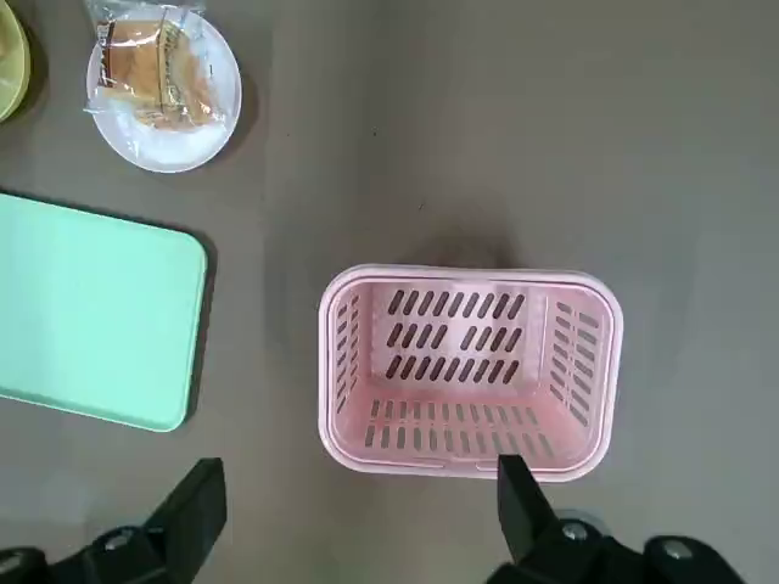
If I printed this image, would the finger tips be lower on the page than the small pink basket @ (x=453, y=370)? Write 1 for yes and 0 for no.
1
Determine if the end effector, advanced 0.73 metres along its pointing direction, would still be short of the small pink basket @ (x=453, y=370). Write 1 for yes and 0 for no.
0
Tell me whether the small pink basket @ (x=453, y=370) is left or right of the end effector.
right
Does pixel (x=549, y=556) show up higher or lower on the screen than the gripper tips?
lower
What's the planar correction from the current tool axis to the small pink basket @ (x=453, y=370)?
right: 0.085 metres, down: 0.091 metres
